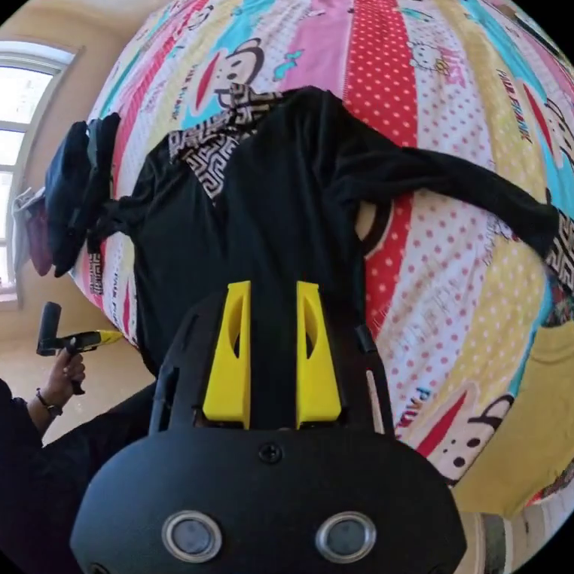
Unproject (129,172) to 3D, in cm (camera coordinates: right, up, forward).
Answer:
(-34.9, 26.4, 35.4)

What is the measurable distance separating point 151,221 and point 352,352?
15.58 inches

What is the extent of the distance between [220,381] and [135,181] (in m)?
0.484

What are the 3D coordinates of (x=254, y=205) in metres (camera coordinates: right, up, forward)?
(-0.039, 0.102, 0.251)

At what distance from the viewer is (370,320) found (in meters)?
0.219

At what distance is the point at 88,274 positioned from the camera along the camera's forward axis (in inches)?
17.55

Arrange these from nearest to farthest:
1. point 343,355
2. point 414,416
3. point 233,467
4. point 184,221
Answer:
point 233,467, point 343,355, point 414,416, point 184,221

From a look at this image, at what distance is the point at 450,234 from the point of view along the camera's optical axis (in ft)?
0.602

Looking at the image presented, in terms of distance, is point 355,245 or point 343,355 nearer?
point 343,355

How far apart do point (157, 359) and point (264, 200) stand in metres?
0.334

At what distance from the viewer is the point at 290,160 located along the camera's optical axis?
0.760 ft

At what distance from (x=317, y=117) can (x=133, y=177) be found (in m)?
0.396

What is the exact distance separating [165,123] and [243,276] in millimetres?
378

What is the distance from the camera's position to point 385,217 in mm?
207

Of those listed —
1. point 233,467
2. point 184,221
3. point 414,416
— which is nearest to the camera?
point 233,467

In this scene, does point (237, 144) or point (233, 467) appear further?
point (237, 144)

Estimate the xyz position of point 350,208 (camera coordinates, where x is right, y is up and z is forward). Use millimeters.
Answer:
(66, 80, 205)

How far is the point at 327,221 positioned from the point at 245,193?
4.40 inches

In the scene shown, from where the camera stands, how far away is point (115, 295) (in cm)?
37.8

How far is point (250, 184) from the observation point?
25.0 cm

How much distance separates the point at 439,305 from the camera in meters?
0.193

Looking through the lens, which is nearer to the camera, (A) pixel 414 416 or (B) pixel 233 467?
(B) pixel 233 467

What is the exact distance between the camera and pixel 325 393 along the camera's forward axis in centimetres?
6.5
